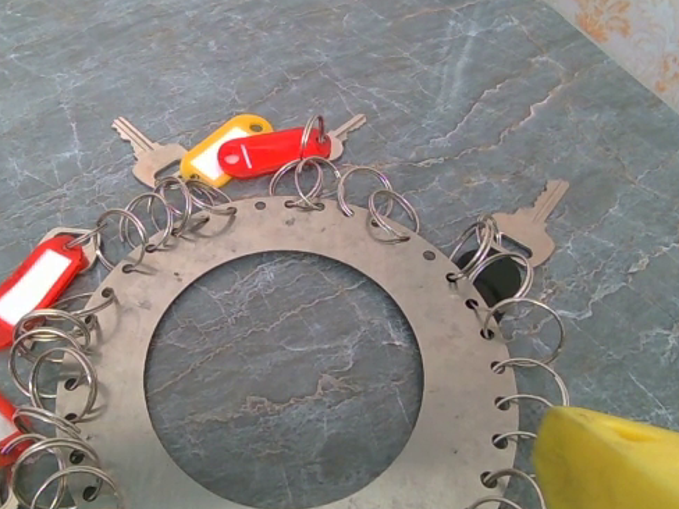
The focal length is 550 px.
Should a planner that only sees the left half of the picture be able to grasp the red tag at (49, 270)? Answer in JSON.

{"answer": "yes"}

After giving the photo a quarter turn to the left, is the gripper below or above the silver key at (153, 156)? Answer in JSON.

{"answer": "above"}

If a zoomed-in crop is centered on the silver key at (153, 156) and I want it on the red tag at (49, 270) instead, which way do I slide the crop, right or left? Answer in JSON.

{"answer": "left"}

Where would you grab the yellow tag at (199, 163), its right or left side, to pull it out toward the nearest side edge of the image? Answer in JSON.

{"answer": "left"}

